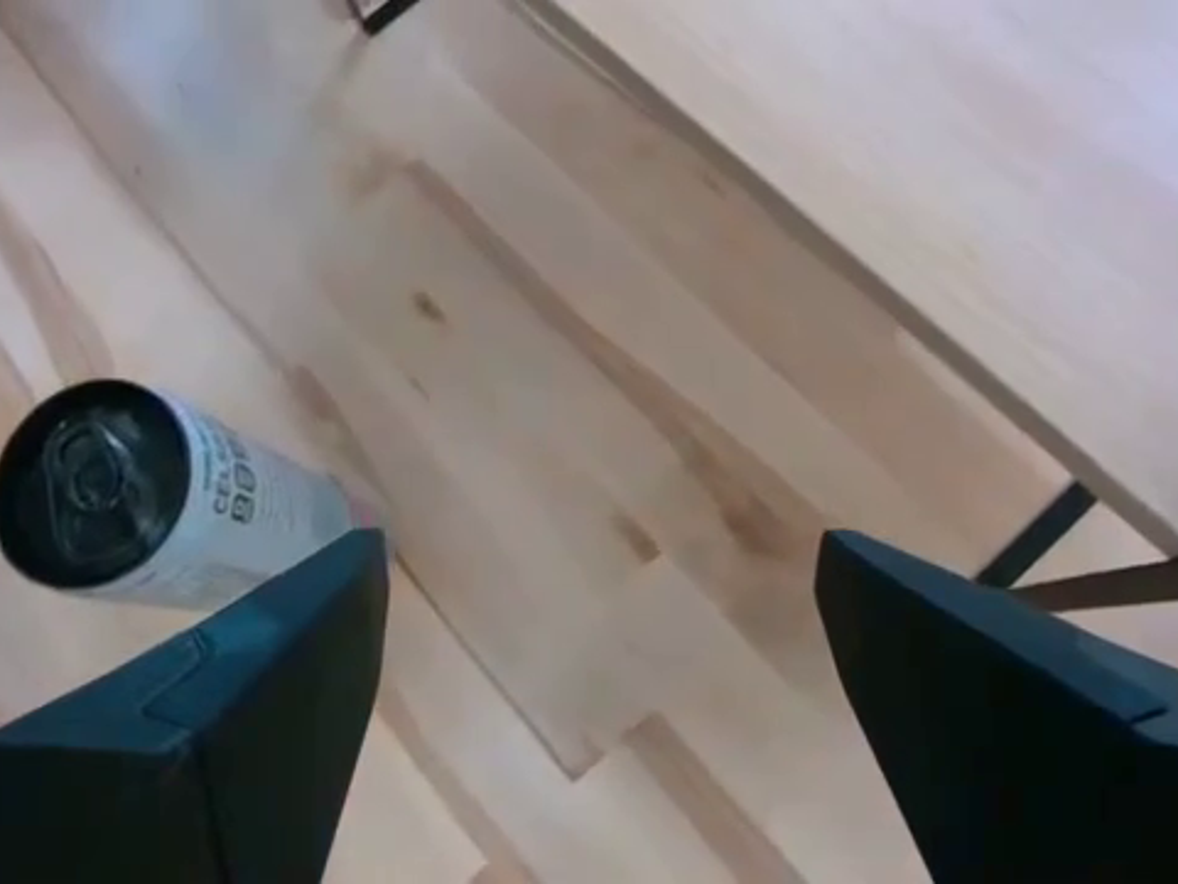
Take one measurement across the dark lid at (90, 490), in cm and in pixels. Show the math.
Physical size ≈ 5.3 cm
Edges: (90, 381), (90, 585)
Apparent size = 585 − 381 = 204 px
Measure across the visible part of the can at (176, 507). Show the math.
Physical size ≈ 5.1 cm
Edges: (131, 601), (218, 423)
Apparent size = √((218 − 131)² + (601 − 423)²) = 198 px
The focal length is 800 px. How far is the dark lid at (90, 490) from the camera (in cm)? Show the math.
Depth = focal length × physical size ÷ apparent size = 800 × 5.3 ÷ 204 = 20.8 cm
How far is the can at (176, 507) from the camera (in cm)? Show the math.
Depth = focal length × physical size ÷ apparent size = 800 × 5.1 ÷ 198 = 20.6 cm
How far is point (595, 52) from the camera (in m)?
0.233
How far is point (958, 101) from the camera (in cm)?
20.6
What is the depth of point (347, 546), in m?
0.099
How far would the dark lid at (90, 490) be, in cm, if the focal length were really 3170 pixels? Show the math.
Depth = focal length × physical size ÷ apparent size = 3170 × 5.3 ÷ 204 = 82.4 cm
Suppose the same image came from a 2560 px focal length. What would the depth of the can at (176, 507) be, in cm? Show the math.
Depth = focal length × physical size ÷ apparent size = 2560 × 5.1 ÷ 198 = 65.9 cm
